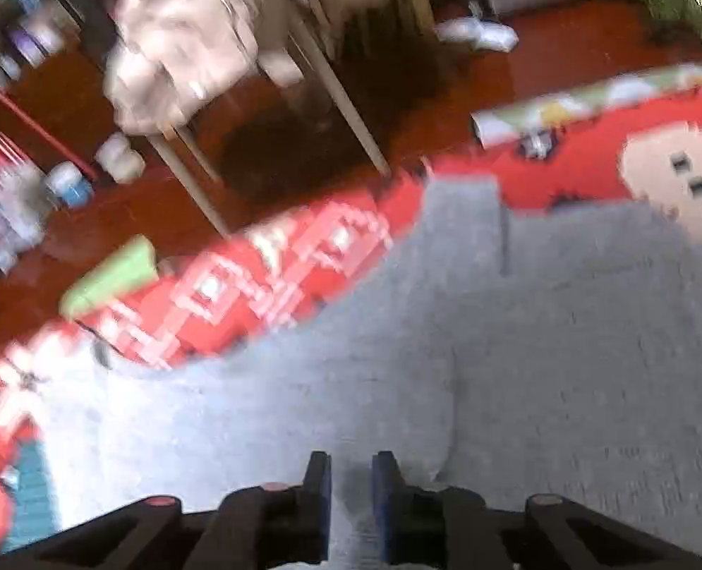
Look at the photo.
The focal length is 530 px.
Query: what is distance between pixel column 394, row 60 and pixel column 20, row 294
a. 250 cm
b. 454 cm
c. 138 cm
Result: c
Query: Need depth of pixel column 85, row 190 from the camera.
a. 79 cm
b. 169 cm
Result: b
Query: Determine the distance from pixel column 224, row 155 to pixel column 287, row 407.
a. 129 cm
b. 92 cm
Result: a
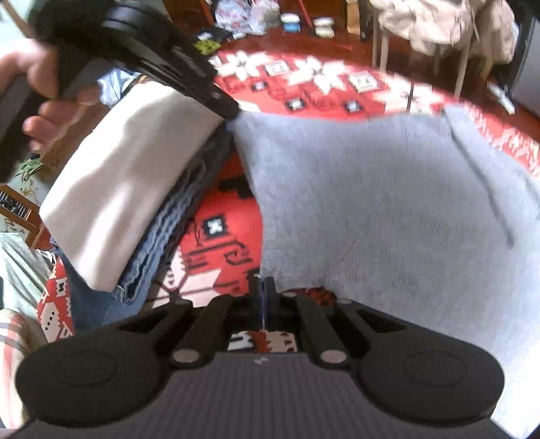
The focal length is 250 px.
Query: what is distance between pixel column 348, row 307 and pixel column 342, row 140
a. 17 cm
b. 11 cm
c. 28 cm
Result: a
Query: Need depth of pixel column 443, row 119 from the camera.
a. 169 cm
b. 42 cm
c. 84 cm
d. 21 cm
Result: d
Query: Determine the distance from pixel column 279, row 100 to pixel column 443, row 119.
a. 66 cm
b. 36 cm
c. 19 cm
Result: c
